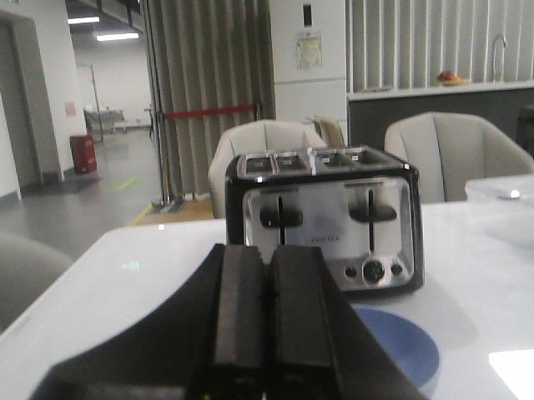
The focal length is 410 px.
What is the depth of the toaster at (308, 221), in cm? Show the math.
Physical span ≈ 24.6 cm
Edges: (227, 224), (419, 217)
Span in pixels = √((419 - 227)² + (224 - 217)²) = 192 px
Depth = focal length · physical span / span in pixels = 410 · 24.6 / 192 = 52.5 cm
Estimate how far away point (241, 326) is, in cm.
8.2
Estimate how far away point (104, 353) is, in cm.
6.6
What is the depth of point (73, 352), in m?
0.48
